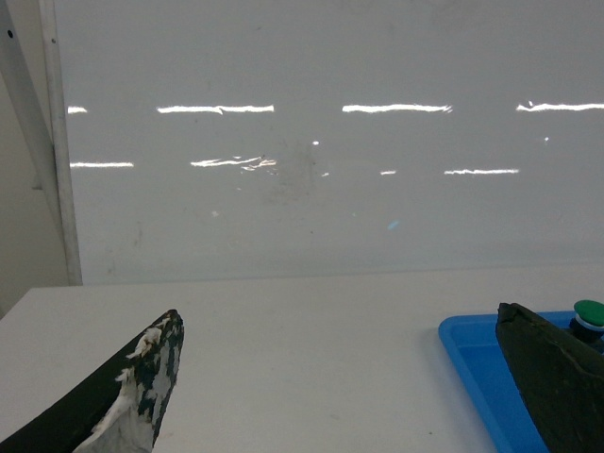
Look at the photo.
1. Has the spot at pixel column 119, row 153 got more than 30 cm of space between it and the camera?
yes
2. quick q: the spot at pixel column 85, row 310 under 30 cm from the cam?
no
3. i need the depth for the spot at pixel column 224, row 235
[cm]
59.7 cm
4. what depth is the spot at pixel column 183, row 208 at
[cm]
58.4 cm
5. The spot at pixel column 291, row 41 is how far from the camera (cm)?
54.3 cm
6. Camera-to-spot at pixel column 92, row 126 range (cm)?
54.9 cm
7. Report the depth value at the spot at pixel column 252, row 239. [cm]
60.1 cm
